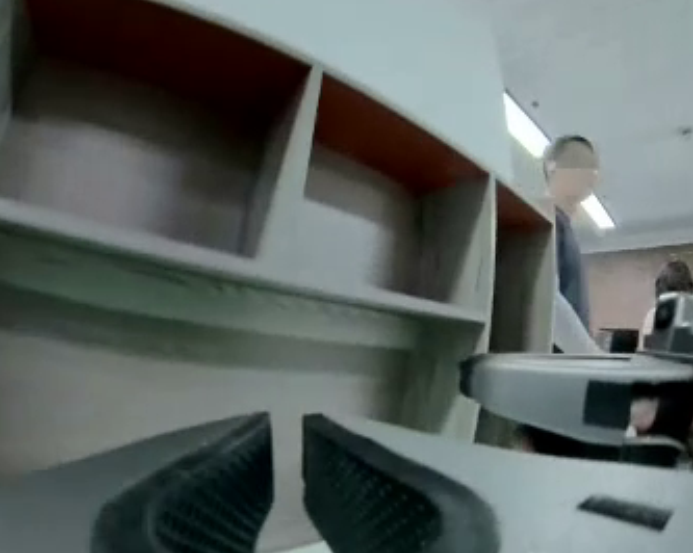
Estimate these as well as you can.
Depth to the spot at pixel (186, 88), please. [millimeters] 301
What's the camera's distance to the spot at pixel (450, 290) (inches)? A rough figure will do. 19
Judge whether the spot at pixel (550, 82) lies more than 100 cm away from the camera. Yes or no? yes
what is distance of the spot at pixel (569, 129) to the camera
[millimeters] 2678
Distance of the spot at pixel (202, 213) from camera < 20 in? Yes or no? yes
